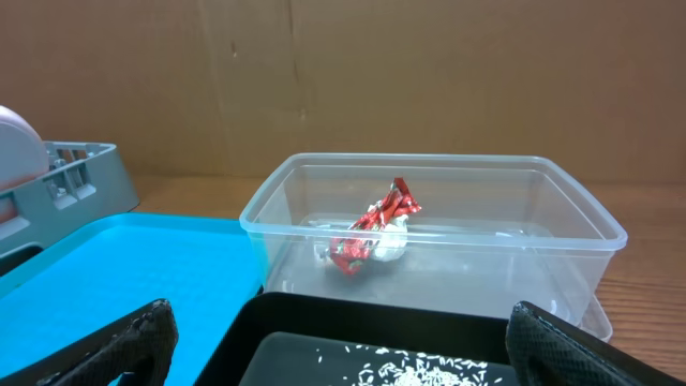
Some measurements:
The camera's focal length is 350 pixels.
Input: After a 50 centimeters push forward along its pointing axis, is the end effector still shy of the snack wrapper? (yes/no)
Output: no
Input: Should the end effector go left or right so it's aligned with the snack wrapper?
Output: right
